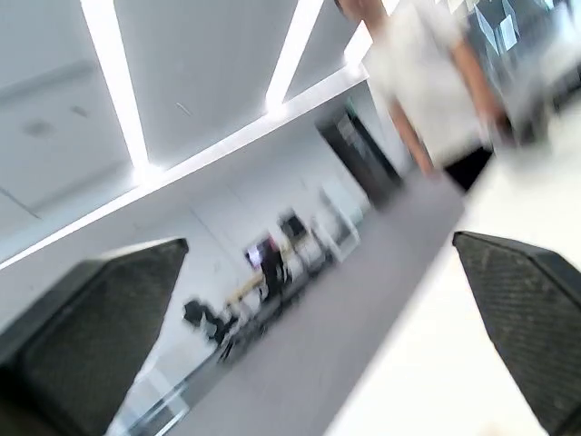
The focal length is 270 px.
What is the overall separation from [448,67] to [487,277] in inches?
43.23

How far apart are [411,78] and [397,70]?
0.201 feet

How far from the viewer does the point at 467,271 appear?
3.60 inches

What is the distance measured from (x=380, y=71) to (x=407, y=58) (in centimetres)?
10.0

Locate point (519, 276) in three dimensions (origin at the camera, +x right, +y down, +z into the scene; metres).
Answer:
(0.052, 0.011, 0.067)

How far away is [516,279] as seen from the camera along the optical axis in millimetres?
69

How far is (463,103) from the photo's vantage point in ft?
3.11

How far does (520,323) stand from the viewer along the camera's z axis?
2.67 inches

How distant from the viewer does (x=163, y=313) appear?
0.08 m

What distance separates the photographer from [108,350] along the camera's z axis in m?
0.06

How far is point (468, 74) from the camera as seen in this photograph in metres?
0.88

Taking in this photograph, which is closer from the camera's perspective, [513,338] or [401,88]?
[513,338]

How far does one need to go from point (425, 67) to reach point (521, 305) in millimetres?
1113

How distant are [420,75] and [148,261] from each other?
3.721 feet

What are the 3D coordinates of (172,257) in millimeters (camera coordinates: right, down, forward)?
(-42, 8, 86)

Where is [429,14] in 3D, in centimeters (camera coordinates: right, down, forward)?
(39.8, -70.6, 89.1)

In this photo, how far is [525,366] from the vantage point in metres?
0.07

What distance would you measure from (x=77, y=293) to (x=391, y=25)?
47.29 inches

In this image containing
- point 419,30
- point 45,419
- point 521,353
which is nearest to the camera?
point 45,419

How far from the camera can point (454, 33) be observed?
0.88 meters

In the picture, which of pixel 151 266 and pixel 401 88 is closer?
pixel 151 266

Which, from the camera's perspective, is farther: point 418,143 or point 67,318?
point 418,143

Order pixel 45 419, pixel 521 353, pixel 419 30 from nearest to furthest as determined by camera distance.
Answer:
pixel 45 419 < pixel 521 353 < pixel 419 30
